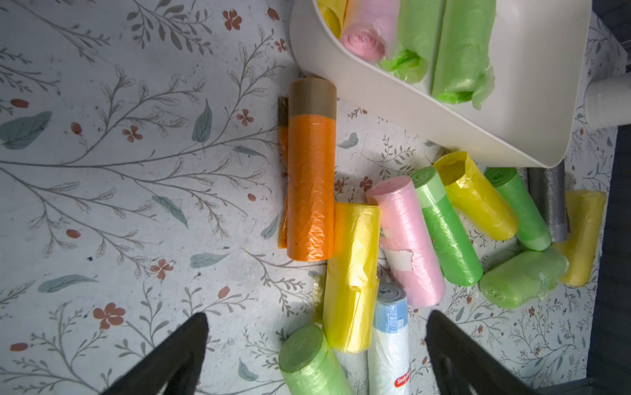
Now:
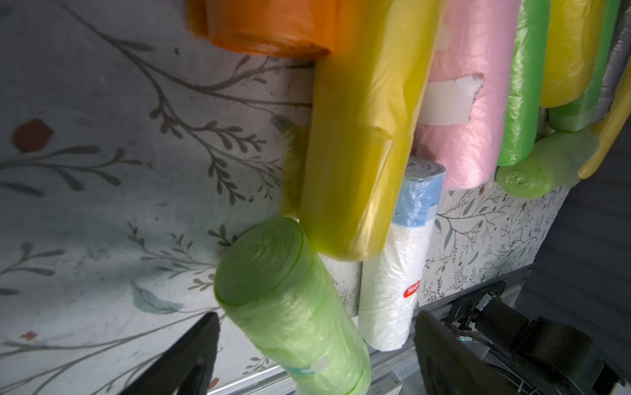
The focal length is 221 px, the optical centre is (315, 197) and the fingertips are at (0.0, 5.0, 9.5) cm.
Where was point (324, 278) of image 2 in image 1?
[334, 362]
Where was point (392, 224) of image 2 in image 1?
[377, 331]
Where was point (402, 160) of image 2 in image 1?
[369, 298]
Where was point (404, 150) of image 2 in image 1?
[370, 293]
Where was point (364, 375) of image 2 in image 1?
out of view
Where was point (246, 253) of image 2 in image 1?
[294, 345]
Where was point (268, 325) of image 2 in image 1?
[304, 386]
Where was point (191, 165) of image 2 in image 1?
[272, 298]
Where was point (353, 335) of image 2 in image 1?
out of view
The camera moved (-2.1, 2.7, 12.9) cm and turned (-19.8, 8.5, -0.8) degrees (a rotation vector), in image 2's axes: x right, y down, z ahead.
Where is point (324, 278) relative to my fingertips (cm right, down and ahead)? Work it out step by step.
Match in image 1: (334, 362)
Lens distortion: small
With the camera's turn undone = (334, 362) rotated by (19.8, -8.5, 0.8) degrees = (299, 264)
Disparity in x = 299 - 324 = -25 px
Pixels from centre = 299 - 315 = -16 px
Depth = (focal length * move right - pixels from centre * move ahead) / disparity = (221 * (-2.1) - (-16) * 12.9) / (-25) = (-464.1 - (-206.4)) / (-25) = -257.7 / (-25) = 10.3 cm
Right of the camera: about 0.5 cm
Down from the camera: about 3.5 cm
Offset = (right, down, depth) - fingertips = (0.5, 3.5, 10.3) - (0.0, 5.0, 9.5) = (0.5, -1.5, 0.8) cm
Would closing now pinch that exact spot? maybe
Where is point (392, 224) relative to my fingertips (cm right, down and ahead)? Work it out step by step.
Match in image 1: (377, 331)
Lens distortion: small
With the camera's turn undone = (377, 331) rotated by (19.8, -8.5, 0.8) degrees = (336, 240)
Disparity in x = 336 - 392 = -56 px
Pixels from centre = 336 - 315 = 21 px
Depth = (focal length * move right - pixels from centre * move ahead) / disparity = (221 * (-2.1) - 21 * 12.9) / (-56) = (-464.1 - 270.9) / (-56) = -735 / (-56) = 13.1 cm
Right of the camera = (x - centre x) * depth / focal length = (392 - 315) * 13.1 / 221 = 4.6 cm
Down from the camera = (y - centre y) * depth / focal length = (224 - 197) * 13.1 / 221 = 1.6 cm
Offset = (right, down, depth) - fingertips = (4.6, 1.6, 13.1) - (0.0, 5.0, 9.5) = (4.6, -3.4, 3.6) cm
Would closing now pinch that exact spot? no
